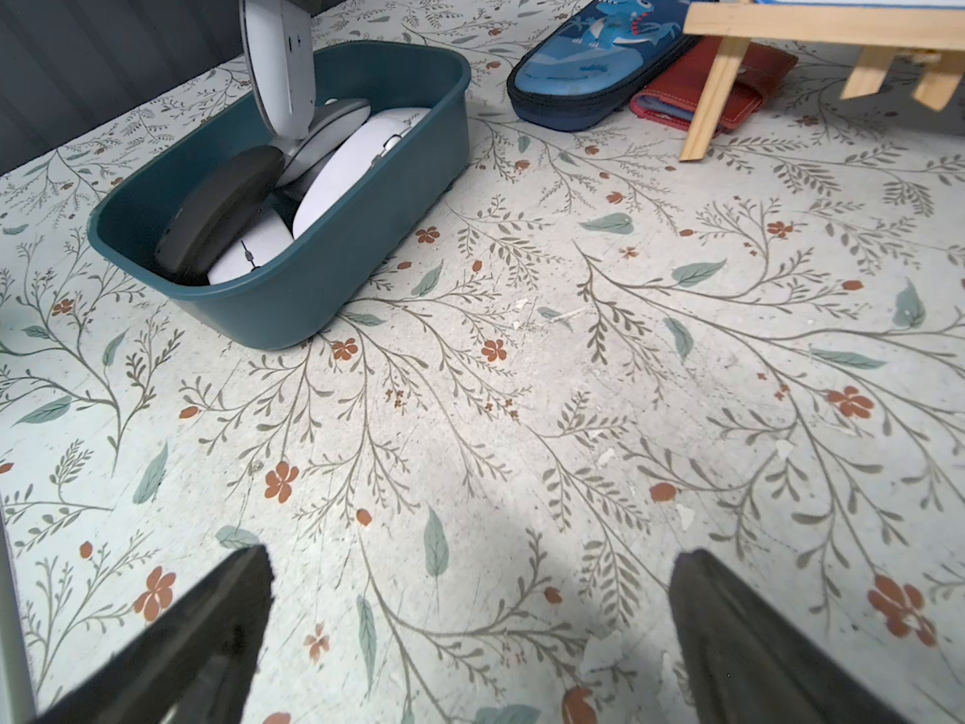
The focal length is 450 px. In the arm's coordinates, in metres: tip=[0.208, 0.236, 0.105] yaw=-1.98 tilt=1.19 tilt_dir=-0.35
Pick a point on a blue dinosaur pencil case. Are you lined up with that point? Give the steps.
Blue dinosaur pencil case: pixel (581, 74)
Spot straight below the gripper: (514, 644)
Gap right in the picture ≈ 0.071 m
Gap up in the picture ≈ 0.327 m
Picture right, in the arm's axes = (cos(yaw), sin(yaw)) = (cos(-1.98), sin(-1.98)) = (-0.398, -0.917)
Picture up, in the arm's axes = (-sin(yaw), cos(yaw)) = (0.917, -0.398)
Move = gap right × picture right + gap up × picture up = 0.071 × (-0.398, -0.917) + 0.327 × (0.917, -0.398) = (0.272, -0.195) m
Target = tip + move = (0.208, 0.236) + (0.272, -0.195) = (0.480, 0.041) m
Distance to move = √(0.272² + (-0.195)²) = 0.335 m
Lined up (within 0.02 m)? 0.335 ≥ 0.02, so no
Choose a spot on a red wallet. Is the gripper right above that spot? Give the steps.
Red wallet: pixel (664, 102)
Spot straight below the gripper: (514, 644)
Gap right in the picture ≈ 0.132 m
Gap up in the picture ≈ 0.316 m
Picture right, in the arm's axes = (cos(yaw), sin(yaw)) = (cos(-1.98), sin(-1.98)) = (-0.398, -0.917)
Picture up, in the arm's axes = (-sin(yaw), cos(yaw)) = (0.917, -0.398)
Move = gap right × picture right + gap up × picture up = 0.132 × (-0.398, -0.917) + 0.316 × (0.917, -0.398) = (0.237, -0.247) m
Target = tip + move = (0.208, 0.236) + (0.237, -0.247) = (0.445, -0.011) m
Distance to move = √(0.237² + (-0.247)²) = 0.342 m
Lined up (within 0.02 m)? 0.342 ≥ 0.02, so no
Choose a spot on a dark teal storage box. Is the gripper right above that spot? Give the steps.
Dark teal storage box: pixel (270, 306)
Spot straight below the gripper: (514, 644)
Gap right in the picture ≈ -0.117 m
Gap up in the picture ≈ 0.132 m
Picture right, in the arm's axes = (cos(yaw), sin(yaw)) = (cos(-1.98), sin(-1.98)) = (-0.398, -0.917)
Picture up, in the arm's axes = (-sin(yaw), cos(yaw)) = (0.917, -0.398)
Move = gap right × picture right + gap up × picture up = -0.117 × (-0.398, -0.917) + 0.132 × (0.917, -0.398) = (0.168, 0.055) m
Target = tip + move = (0.208, 0.236) + (0.168, 0.055) = (0.376, 0.291) m
Distance to move = √(0.168² + 0.055²) = 0.177 m
Lined up (within 0.02 m)? 0.177 ≥ 0.02, so no
